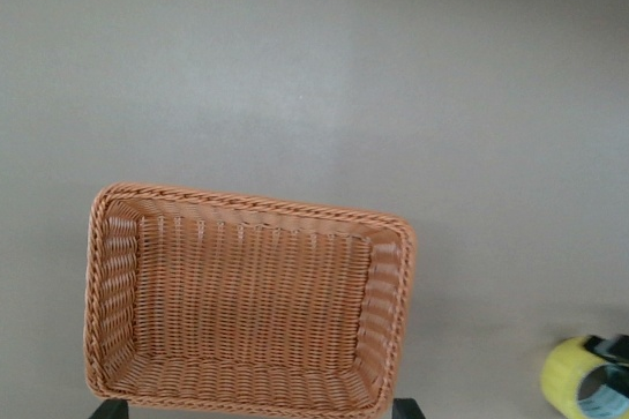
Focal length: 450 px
- Imagine someone sliding the tape over to the brown wicker basket located at <236, 304>. Right or left, in the image?
= left
- Is the brown wicker basket located at <236, 304> wider than 44 cm in width? Write 1 for yes and 0 for no.
= 0
- The brown wicker basket located at <236, 304> stays where it is. Does the tape need to move up or down in the image to get there?
= up
